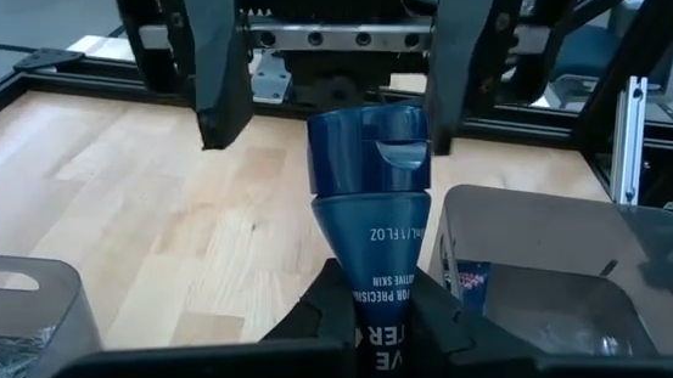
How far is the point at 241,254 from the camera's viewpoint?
349 mm

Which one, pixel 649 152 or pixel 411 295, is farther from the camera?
pixel 649 152

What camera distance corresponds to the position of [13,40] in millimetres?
2286

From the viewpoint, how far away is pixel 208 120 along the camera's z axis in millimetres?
121

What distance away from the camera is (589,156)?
20.20 inches

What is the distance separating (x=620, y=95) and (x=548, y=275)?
0.255 m

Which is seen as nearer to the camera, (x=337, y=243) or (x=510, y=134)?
(x=337, y=243)

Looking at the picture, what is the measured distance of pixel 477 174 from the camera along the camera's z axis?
0.469 m

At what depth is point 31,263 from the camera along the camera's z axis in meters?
0.228

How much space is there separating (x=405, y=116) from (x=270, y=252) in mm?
289

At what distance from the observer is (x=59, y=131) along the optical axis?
0.458 m

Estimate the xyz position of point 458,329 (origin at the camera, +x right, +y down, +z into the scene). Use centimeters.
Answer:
(2.0, 2.3, 6.4)

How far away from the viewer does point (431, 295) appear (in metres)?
0.079

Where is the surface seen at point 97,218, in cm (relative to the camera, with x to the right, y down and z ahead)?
(-22.4, 2.7, 36.7)

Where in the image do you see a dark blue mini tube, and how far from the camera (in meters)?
(371, 208), 0.082 meters

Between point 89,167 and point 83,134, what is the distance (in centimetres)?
6.7

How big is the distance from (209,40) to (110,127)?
1.343 feet

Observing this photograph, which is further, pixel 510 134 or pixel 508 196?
pixel 510 134
